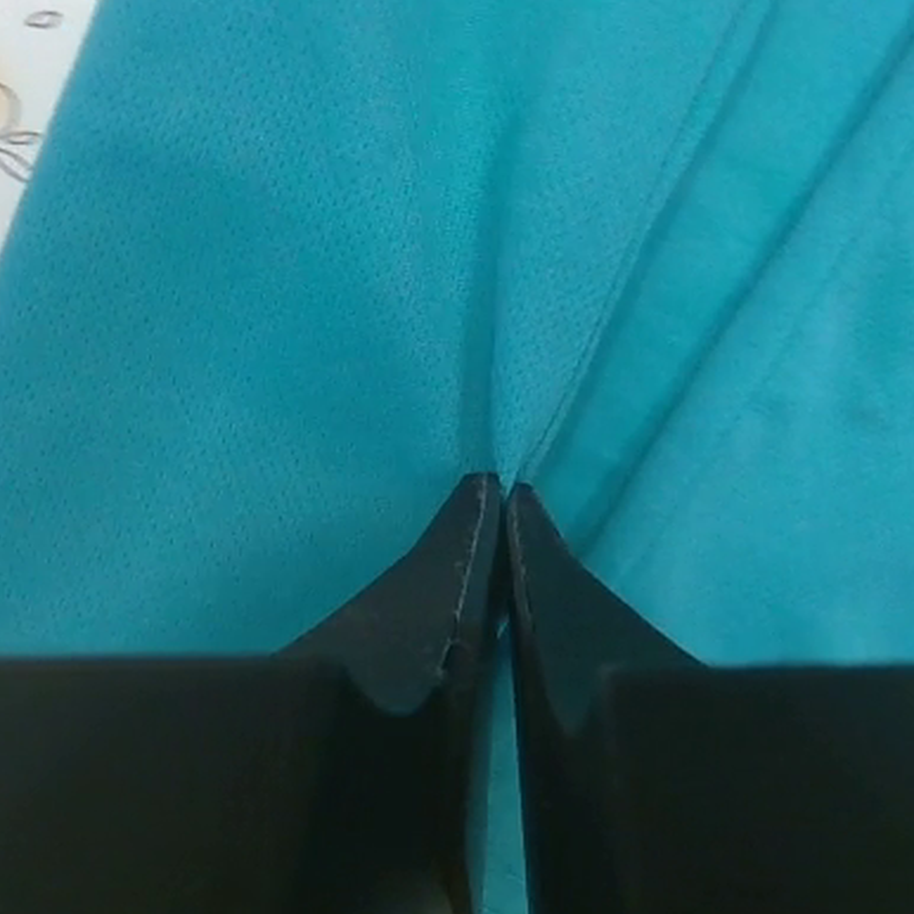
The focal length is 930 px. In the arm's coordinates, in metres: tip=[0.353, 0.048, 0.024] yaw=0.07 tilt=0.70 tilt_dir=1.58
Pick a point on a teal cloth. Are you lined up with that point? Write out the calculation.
Teal cloth: at (780, 185)
Where the gripper would land, going straight down: (496, 483)
Offset right in the picture ≈ 0.048 m
Offset up in the picture ≈ 0.050 m
Picture right, in the arm's axes = (cos(yaw), sin(yaw)) = (cos(0.07), sin(0.07)) = (0.998, 0.070)
Picture up, in the arm's axes = (-sin(yaw), cos(yaw)) = (-0.070, 0.998)
Move = offset right · picture right + offset up · picture up = 0.048 · (0.998, 0.070) + 0.050 · (-0.070, 0.998) = (0.044, 0.053) m
New position = tip + move = (0.353, 0.048) + (0.044, 0.053) = (0.397, 0.101) m
Distance to move = √(0.044² + 0.053²) = 0.069 m
Lined up (within 0.02 m)? 0.069 ≥ 0.02, so no
